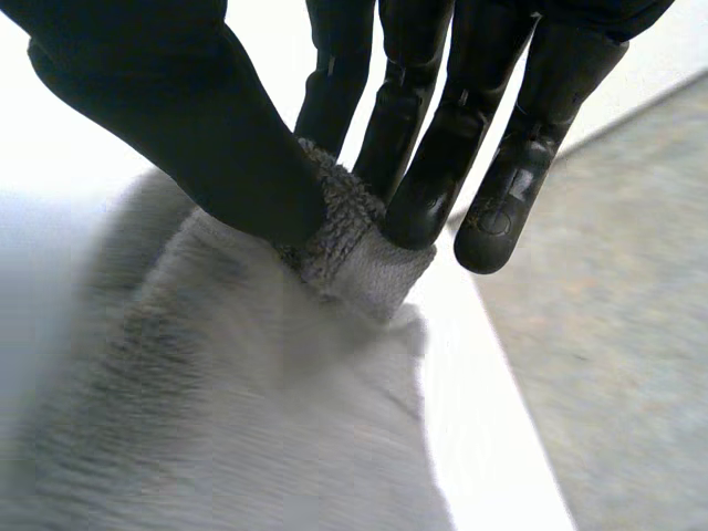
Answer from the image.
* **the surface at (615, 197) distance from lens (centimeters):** 70.5
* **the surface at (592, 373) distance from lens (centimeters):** 59.8
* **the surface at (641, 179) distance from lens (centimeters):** 69.3
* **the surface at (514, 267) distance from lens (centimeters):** 75.2
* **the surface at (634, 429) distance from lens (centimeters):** 54.0
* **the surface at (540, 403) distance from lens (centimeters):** 61.9
